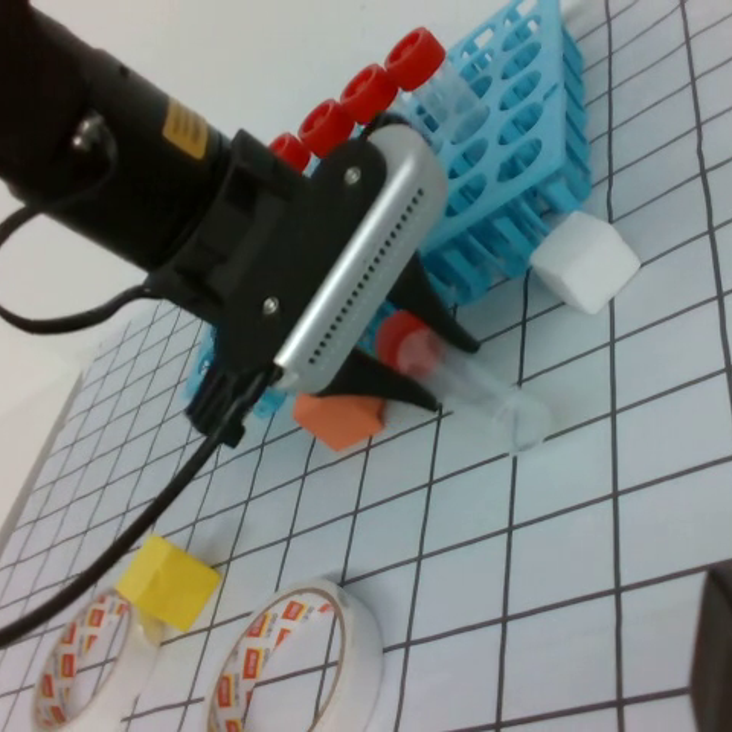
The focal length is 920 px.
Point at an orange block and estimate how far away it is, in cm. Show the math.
Location: (340, 417)
Opposite edges: (298, 423), (383, 423)
Size in the image = 383 - 298 = 85 px
Real size ≈ 4.3 cm
Depth = focal length × real size / size in the image = 920 × 4.3 / 85 = 46.5 cm
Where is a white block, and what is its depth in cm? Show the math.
Location: (586, 264)
Opposite edges: (552, 229), (616, 293)
Size in the image = √((616 - 552)² + (293 - 229)²) = 91 px
Real size ≈ 4.0 cm
Depth = focal length × real size / size in the image = 920 × 4.0 / 91 = 40.4 cm
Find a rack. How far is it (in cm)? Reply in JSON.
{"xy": [522, 138], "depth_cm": 43.7}
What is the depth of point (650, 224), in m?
0.413
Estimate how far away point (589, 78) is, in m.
0.529
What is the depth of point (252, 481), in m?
0.520
